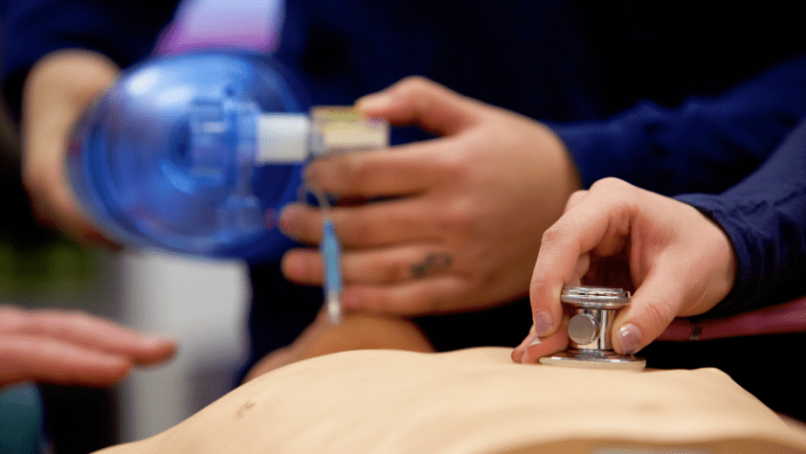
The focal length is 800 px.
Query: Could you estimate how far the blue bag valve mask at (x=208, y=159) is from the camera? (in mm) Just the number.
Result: 461
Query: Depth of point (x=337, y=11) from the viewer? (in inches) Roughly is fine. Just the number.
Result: 23
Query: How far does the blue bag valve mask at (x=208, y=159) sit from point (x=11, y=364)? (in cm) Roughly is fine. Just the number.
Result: 15
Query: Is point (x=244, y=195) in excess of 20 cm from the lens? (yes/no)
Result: Yes.
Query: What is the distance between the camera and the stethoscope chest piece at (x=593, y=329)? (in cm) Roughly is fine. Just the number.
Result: 28
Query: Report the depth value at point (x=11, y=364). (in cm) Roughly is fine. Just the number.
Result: 42
